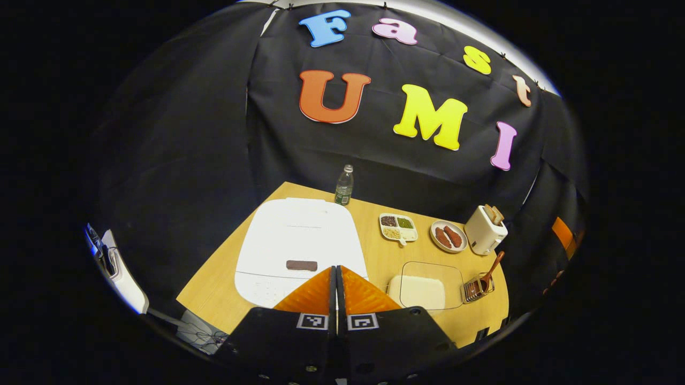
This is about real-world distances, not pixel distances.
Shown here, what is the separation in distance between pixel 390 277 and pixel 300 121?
74.5 centimetres

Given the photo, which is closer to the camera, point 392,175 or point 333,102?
point 333,102

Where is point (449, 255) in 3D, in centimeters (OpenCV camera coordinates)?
(38.8, 25.1, 49.2)

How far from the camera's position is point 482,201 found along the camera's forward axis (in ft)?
2.270

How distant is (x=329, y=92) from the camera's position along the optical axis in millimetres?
601

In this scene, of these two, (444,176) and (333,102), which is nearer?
(333,102)

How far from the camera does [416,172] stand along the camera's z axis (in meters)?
0.715

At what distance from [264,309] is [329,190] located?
74.9 centimetres

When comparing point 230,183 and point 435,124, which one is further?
point 230,183

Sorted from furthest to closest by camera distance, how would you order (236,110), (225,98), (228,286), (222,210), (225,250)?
1. (222,210)
2. (236,110)
3. (225,98)
4. (225,250)
5. (228,286)

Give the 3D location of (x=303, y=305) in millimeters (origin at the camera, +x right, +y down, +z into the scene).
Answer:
(-23, 76, 81)

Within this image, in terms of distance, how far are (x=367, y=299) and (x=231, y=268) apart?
0.411 m

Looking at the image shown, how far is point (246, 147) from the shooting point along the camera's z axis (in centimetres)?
69.5

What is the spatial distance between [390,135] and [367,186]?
0.288 m

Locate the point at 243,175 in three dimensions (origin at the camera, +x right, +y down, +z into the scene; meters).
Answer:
(-0.480, -0.107, 0.734)

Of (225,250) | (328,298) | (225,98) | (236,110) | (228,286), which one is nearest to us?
(328,298)

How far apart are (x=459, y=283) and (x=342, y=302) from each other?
534mm

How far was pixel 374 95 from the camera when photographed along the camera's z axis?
58.5 cm

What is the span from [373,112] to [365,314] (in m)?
0.729

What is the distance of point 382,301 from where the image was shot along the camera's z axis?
0.085 metres

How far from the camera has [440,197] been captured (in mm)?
752

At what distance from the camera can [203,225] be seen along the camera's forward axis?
0.566 m

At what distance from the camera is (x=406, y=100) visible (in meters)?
0.571
